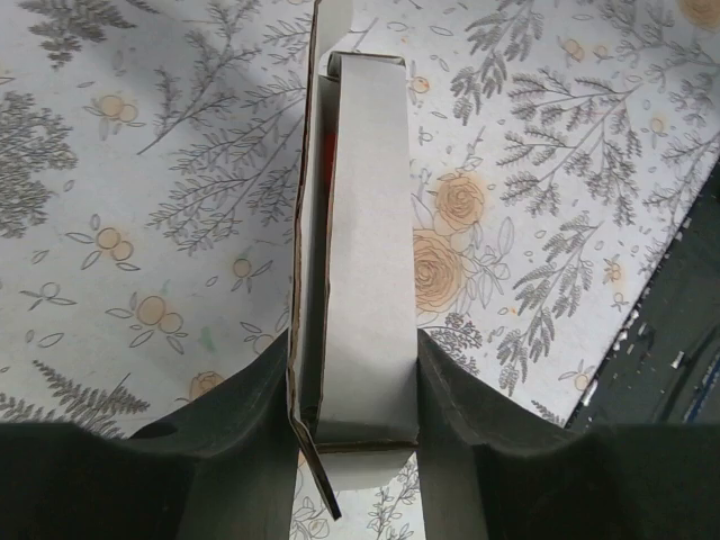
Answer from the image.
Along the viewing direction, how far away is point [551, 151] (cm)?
around 26.7 cm
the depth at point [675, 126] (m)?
around 0.288 m
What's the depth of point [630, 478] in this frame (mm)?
around 33 mm
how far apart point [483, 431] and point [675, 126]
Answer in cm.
around 29.7 cm
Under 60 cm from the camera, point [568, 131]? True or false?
true
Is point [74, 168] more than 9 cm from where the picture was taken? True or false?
true
